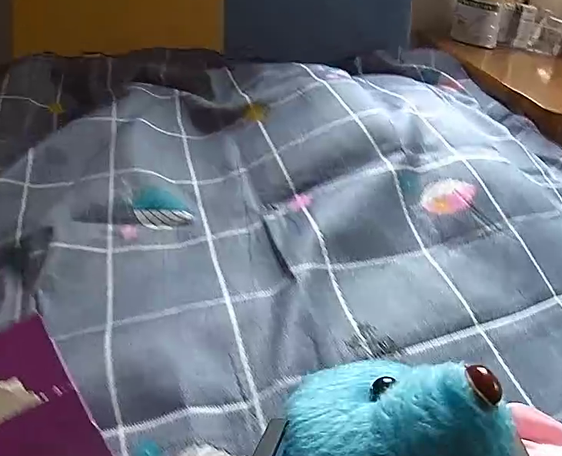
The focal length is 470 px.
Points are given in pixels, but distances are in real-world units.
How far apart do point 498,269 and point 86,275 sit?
0.404m

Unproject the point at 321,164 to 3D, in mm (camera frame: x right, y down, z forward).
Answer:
(45, -73, 541)

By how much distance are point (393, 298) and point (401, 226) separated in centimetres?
9.7

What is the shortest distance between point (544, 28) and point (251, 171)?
1153 mm

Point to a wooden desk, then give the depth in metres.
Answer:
(554,90), 0.917 metres

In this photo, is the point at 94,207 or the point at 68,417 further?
the point at 94,207

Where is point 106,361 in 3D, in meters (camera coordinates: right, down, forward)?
(-0.138, 0.096, 0.337)

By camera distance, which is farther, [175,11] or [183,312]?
[175,11]

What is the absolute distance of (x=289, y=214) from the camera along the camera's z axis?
490mm

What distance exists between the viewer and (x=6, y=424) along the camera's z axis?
0.164m

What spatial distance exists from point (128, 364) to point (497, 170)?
0.459 m

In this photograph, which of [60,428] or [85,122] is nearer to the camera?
[60,428]

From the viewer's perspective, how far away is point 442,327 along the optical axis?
38.2cm

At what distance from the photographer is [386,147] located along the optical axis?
537 millimetres

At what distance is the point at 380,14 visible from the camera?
85.6 centimetres

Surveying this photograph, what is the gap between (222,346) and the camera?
36.3cm

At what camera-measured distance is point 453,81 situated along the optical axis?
2.929ft

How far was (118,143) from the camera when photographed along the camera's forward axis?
556mm
